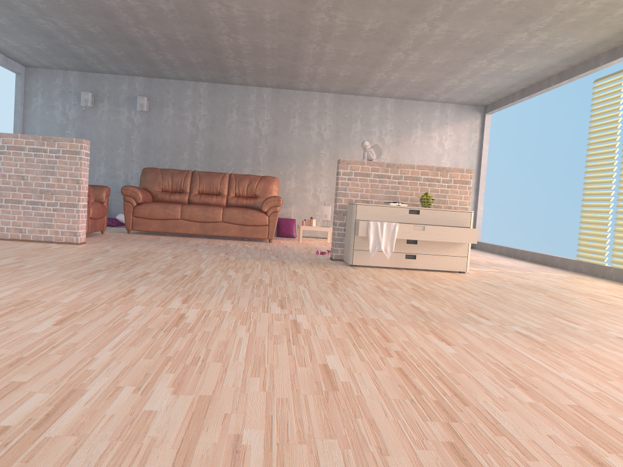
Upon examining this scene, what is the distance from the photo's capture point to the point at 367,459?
1209mm

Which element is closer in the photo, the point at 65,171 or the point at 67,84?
the point at 65,171

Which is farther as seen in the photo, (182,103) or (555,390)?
(182,103)

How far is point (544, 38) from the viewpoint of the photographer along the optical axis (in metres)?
5.65

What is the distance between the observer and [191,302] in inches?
113

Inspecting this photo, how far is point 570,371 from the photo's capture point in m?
2.05

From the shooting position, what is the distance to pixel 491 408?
1.58 metres

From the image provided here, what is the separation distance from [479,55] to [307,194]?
376cm

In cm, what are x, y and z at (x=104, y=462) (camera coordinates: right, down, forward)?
(-43, 47, 111)

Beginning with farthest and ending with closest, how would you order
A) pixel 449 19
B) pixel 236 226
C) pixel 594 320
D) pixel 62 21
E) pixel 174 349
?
pixel 236 226, pixel 62 21, pixel 449 19, pixel 594 320, pixel 174 349

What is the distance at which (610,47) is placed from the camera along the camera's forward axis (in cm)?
579

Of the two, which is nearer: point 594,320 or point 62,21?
point 594,320

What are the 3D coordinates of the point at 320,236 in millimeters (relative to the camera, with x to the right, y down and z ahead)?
(151, 57, 9249)

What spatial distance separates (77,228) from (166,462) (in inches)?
187

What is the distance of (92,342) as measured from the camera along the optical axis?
1.98 meters

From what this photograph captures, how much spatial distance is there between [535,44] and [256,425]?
19.0 feet

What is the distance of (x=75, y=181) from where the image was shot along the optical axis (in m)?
5.37

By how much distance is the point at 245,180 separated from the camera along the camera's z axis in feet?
26.6

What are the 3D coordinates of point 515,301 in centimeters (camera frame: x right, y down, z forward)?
(139, 47, 367)

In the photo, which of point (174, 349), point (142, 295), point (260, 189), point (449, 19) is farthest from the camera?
point (260, 189)

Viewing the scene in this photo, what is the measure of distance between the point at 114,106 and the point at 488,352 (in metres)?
8.15

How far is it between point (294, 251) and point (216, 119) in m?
3.64

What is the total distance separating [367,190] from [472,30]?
6.45 ft
